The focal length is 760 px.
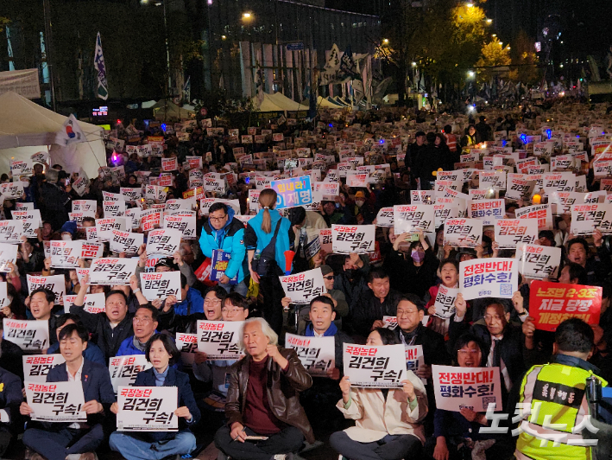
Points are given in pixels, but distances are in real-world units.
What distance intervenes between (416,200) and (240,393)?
6.44 m

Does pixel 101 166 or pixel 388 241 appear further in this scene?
pixel 101 166

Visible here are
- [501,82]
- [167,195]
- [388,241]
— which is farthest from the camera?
[501,82]

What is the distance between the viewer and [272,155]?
70.1ft

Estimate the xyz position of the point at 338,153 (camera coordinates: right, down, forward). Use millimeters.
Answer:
(877, -2043, 20343)

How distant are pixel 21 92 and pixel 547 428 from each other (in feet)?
67.3

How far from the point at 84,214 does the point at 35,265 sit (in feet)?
7.63

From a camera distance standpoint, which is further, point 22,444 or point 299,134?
point 299,134

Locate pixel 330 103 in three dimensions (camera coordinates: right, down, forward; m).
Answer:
(1.66, -8.70, 52.31)

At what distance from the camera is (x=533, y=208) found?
951cm

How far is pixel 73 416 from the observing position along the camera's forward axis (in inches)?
239

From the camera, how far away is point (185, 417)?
575 cm

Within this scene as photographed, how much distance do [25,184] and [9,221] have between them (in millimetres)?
5182

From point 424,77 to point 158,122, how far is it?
33.4 m

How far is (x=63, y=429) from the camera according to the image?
6255 mm

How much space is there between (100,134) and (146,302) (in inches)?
518

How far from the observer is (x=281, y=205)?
1077cm

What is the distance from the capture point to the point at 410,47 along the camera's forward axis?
2036 inches

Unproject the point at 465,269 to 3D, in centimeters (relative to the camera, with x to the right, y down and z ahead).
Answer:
(144, 35, 686)

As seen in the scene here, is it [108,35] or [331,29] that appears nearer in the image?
[108,35]

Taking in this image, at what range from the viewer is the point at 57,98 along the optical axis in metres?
36.3

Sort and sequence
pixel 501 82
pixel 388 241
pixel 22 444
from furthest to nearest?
pixel 501 82, pixel 388 241, pixel 22 444

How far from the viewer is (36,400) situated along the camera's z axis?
6.08 m
